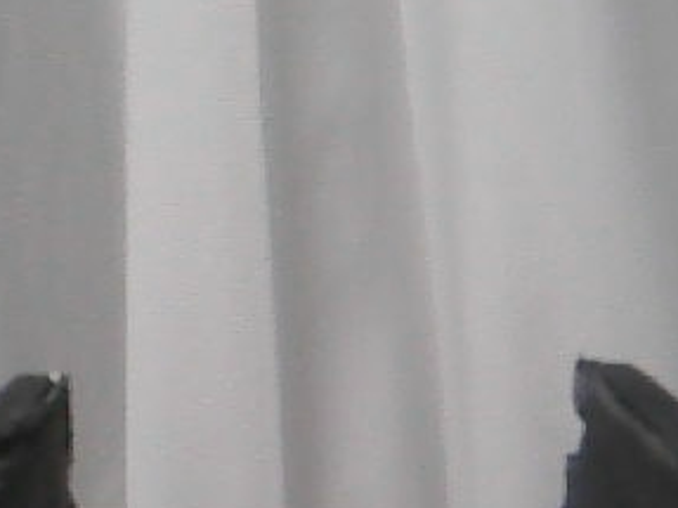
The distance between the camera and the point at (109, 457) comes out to 26.1 inches.
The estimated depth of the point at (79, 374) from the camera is 26.0 inches.
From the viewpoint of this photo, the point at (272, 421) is 25.4 inches away.
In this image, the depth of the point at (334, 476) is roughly 26.1 inches.
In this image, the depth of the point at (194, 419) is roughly 25.5 inches.
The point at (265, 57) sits 25.3 inches from the camera.
